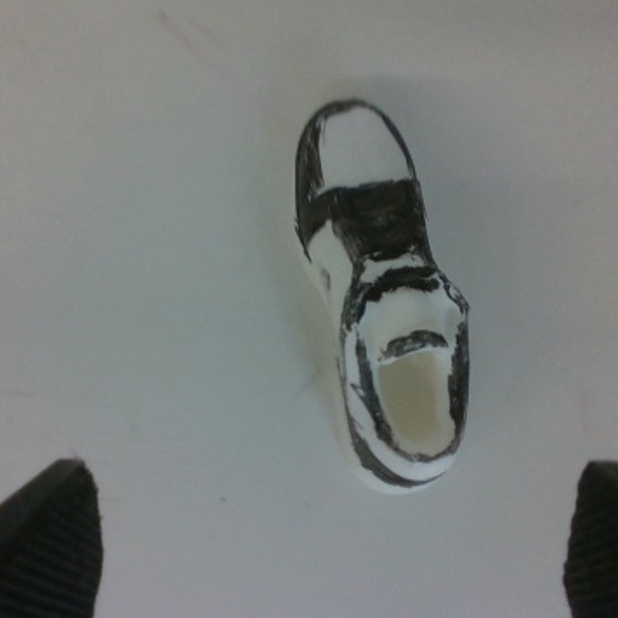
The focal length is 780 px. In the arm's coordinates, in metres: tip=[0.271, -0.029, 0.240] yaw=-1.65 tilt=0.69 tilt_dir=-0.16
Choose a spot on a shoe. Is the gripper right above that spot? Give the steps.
Shoe: pixel (382, 295)
Going straight down, the gripper lands at: (276, 563)
Gap right in the image ≈ 0.034 m
Gap up in the image ≈ 0.088 m
Image right, in the arm's axes = (cos(yaw), sin(yaw)) = (cos(-1.65), sin(-1.65)) = (-0.079, -0.997)
Image up, in the arm's axes = (-sin(yaw), cos(yaw)) = (0.997, -0.079)
Move = gap right · image right + gap up · image up = 0.034 · (-0.079, -0.997) + 0.088 · (0.997, -0.079) = (0.085, -0.041) m
Target = tip + move = (0.271, -0.029) + (0.085, -0.041) = (0.356, -0.070) m
Length of the move = √(0.085² + (-0.041)²) = 0.094 m
Lined up (within 0.02 m)? 0.094 ≥ 0.02, so no
